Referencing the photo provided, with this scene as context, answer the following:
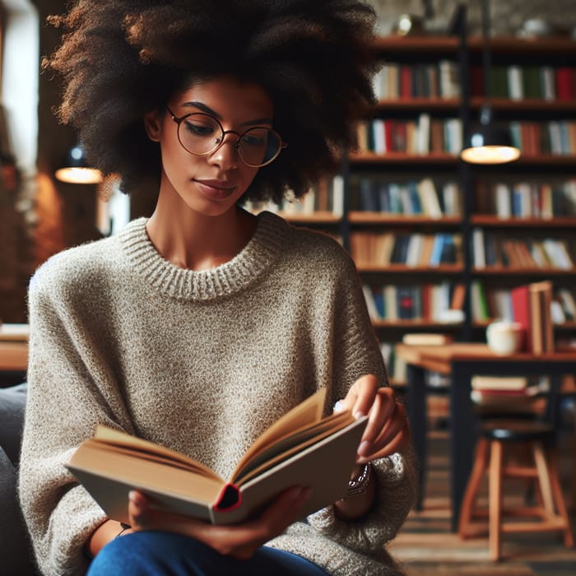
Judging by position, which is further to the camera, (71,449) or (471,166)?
(471,166)

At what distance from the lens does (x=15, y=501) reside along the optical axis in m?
1.08

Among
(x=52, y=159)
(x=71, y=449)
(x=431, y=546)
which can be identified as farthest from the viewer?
(x=52, y=159)

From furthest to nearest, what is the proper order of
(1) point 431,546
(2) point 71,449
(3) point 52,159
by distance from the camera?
(3) point 52,159 > (1) point 431,546 > (2) point 71,449

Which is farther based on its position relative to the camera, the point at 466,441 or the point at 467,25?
the point at 467,25

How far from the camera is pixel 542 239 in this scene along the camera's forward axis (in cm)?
531

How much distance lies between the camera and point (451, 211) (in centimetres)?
498

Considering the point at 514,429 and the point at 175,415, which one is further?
the point at 514,429

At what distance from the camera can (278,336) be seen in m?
1.09

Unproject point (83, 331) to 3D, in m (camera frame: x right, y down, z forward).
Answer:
(-0.30, 0.06, 1.04)

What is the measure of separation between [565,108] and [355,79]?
14.6 ft

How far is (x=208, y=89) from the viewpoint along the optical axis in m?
1.02

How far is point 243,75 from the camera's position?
1.04 metres

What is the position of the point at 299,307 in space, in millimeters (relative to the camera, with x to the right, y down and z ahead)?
(19, 31, 1104)

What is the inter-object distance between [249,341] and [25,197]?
3883 millimetres

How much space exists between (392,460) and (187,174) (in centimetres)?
51

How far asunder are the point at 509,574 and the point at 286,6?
214cm

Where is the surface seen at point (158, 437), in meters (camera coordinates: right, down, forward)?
(-0.20, 0.23, 1.06)

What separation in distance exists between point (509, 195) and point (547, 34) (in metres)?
1.27

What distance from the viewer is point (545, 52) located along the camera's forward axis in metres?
5.20

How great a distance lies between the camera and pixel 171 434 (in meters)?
1.06

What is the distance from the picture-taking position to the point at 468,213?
4945mm

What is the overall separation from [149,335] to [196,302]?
88mm
